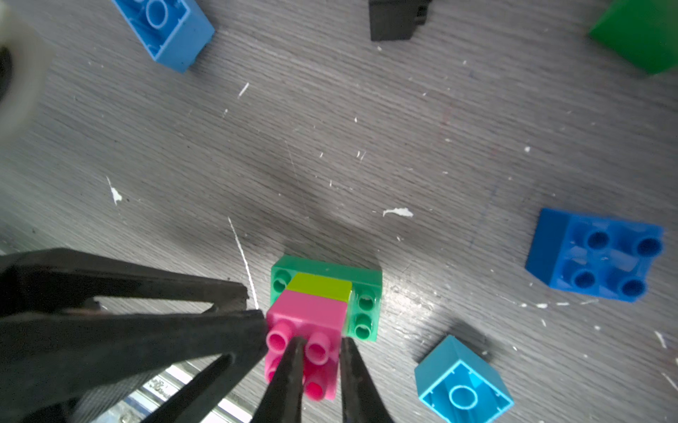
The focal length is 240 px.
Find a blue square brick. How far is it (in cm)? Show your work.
Pixel: (592, 256)
Opposite edges: (588, 294), (600, 217)
Span in pixels = √((600 - 588)² + (294 - 217)²) = 78 px
Actual span ≈ 3.0 cm
Distance from the camera = focal length × actual span / span in pixels = 240 × 3.0 / 78 = 9.2 cm
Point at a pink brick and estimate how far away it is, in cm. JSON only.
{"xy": [309, 316], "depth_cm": 9.7}
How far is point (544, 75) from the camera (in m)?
0.106
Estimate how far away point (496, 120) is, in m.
0.113
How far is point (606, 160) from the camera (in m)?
0.107
